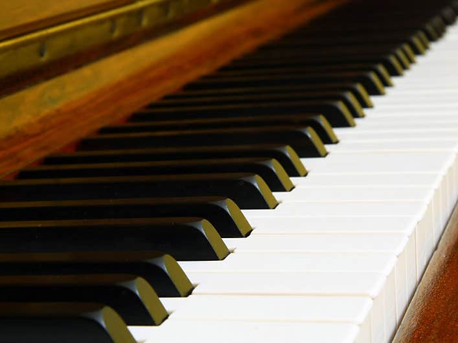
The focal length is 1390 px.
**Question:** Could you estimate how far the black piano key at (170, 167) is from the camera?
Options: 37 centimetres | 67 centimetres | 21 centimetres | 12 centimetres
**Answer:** 37 centimetres

